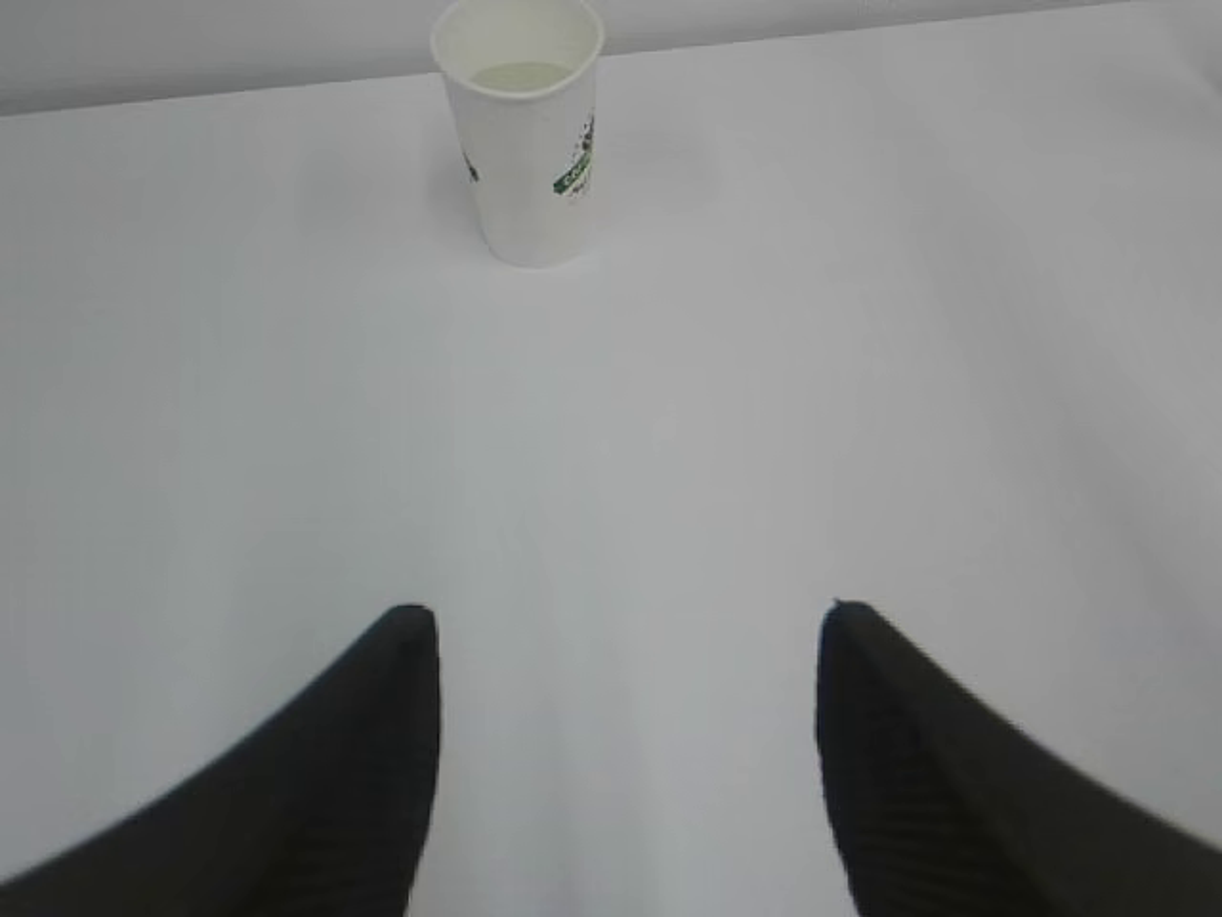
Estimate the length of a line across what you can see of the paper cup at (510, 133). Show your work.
Physical span: about 6.5 cm
Edge pixels: (457, 133), (594, 133)
Apparent span = 594 - 457 = 137 px
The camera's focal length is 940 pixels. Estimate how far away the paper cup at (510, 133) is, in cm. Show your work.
Distance from the camera = focal length * physical span / apparent span = 940 * 6.5 / 137 = 44.6 cm
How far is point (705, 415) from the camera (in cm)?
44.5
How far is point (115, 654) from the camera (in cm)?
37.5
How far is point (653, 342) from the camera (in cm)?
47.5
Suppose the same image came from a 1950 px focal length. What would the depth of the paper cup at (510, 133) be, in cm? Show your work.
Distance from the camera = focal length * physical span / apparent span = 1950 * 6.5 / 137 = 92.5 cm
